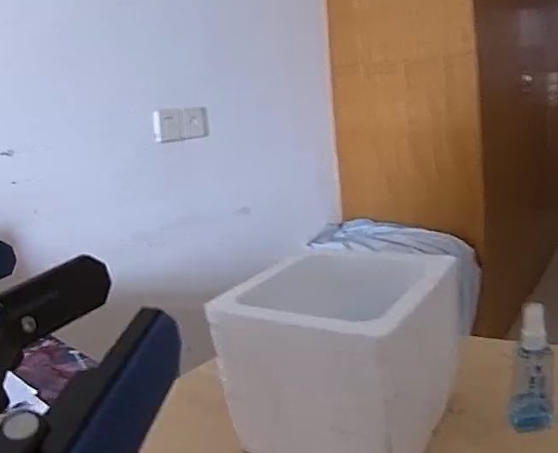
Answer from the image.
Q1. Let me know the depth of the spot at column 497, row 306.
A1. 1.92 meters

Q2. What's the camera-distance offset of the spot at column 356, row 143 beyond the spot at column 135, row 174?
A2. 0.63 meters

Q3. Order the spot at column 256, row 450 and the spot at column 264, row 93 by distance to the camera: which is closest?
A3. the spot at column 256, row 450

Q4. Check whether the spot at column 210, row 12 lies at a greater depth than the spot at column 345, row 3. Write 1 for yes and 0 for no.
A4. 0

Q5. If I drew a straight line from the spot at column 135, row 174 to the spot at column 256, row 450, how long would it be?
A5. 0.99 meters

